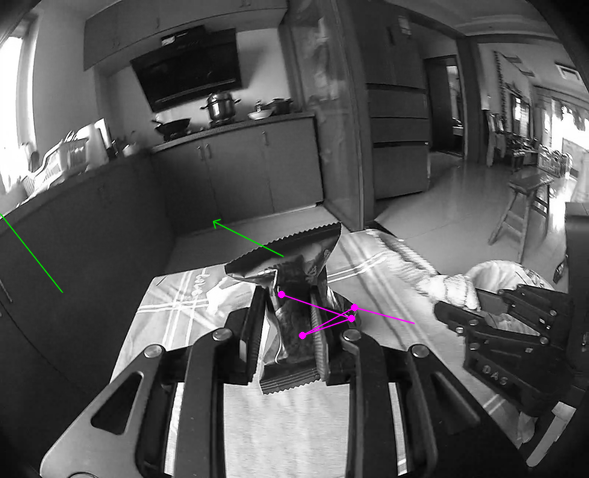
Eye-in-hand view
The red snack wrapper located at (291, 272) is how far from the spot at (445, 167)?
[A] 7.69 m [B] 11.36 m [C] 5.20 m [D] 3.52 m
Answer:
[D] 3.52 m
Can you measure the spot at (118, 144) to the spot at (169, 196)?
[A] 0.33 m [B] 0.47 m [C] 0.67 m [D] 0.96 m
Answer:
[D] 0.96 m
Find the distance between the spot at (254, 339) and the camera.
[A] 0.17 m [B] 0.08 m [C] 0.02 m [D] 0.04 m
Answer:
[B] 0.08 m
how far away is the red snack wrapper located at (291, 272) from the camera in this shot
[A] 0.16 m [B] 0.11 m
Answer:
[B] 0.11 m
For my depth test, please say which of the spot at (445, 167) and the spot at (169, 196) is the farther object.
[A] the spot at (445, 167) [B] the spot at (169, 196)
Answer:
[A] the spot at (445, 167)
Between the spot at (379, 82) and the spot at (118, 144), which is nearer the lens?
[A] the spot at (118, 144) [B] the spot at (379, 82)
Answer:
[B] the spot at (379, 82)
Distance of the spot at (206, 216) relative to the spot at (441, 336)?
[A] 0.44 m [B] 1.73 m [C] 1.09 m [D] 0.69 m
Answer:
[B] 1.73 m
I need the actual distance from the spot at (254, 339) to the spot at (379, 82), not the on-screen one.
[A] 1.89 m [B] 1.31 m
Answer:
[A] 1.89 m
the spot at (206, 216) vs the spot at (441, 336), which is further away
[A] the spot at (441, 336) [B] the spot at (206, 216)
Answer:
[B] the spot at (206, 216)
